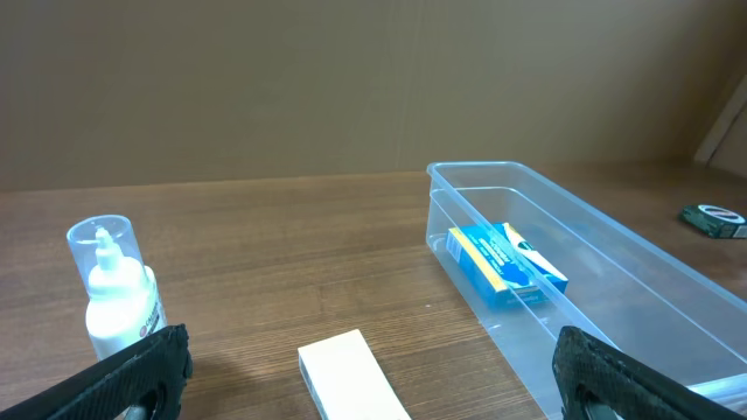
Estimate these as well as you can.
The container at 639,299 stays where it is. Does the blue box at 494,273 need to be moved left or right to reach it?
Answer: right
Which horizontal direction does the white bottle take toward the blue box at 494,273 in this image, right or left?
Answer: right
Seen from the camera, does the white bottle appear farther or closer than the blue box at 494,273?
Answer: closer
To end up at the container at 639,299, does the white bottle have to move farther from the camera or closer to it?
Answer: farther
